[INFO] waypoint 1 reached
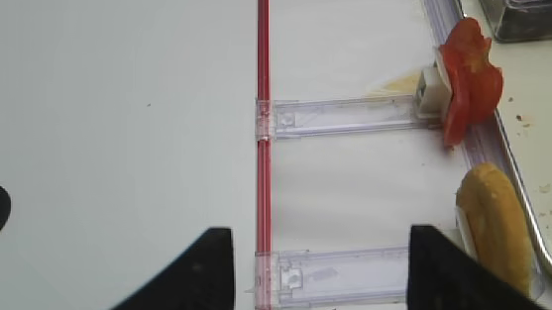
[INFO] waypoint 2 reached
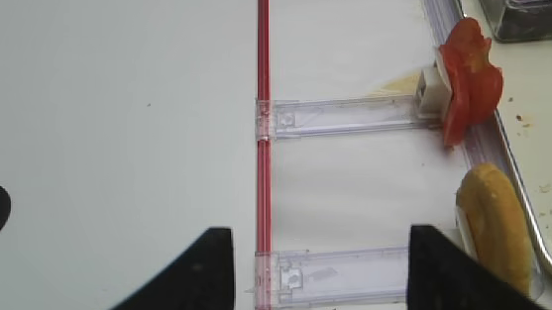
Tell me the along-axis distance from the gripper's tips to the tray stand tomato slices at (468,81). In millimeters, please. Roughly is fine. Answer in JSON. {"answer_mm": 254}
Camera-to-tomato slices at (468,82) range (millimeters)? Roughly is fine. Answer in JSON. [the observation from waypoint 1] {"answer_mm": 363}
